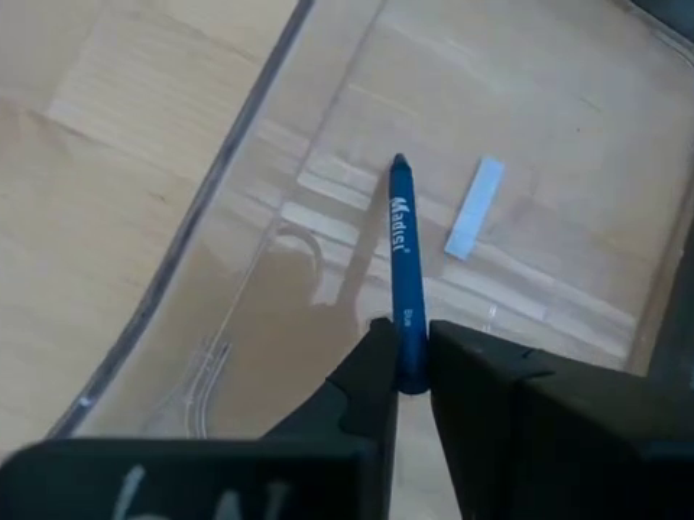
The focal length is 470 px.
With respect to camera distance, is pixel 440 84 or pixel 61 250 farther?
pixel 440 84

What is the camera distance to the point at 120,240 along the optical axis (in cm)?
15.0

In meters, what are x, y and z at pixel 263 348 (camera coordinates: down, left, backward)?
(0.029, 0.027, -0.156)

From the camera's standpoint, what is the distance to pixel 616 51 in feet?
0.62

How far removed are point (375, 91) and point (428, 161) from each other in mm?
31

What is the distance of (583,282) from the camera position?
181 mm

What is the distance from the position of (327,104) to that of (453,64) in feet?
0.17

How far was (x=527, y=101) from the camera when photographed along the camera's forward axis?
0.18m

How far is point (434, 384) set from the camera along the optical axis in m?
0.10

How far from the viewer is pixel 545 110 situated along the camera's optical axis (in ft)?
0.59

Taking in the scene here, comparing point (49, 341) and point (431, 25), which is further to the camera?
point (431, 25)

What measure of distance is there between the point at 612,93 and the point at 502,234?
7.8 centimetres

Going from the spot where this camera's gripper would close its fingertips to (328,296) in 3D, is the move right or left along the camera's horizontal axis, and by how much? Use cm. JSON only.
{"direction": "left", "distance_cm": 2.2}

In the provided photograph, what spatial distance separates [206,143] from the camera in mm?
156

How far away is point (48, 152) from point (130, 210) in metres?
0.03

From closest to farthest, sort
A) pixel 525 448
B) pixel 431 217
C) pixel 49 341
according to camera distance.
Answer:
pixel 525 448
pixel 49 341
pixel 431 217

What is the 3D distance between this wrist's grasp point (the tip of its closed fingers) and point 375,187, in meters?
0.07

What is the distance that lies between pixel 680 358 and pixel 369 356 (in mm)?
164

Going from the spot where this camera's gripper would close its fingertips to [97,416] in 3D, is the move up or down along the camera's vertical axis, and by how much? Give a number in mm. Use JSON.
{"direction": "down", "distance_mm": 29}

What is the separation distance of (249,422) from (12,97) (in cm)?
12.2

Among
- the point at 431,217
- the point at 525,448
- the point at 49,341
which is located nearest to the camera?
the point at 525,448

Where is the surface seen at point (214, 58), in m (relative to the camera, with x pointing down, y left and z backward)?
(-0.066, 0.043, -0.158)

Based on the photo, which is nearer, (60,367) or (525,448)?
(525,448)

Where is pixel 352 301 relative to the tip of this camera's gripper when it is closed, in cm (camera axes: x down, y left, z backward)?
(-0.4, 1.4, -5.4)

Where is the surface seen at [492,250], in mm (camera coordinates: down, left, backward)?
(-4, -54, -173)

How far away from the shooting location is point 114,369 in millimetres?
148

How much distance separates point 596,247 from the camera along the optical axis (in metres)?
0.18
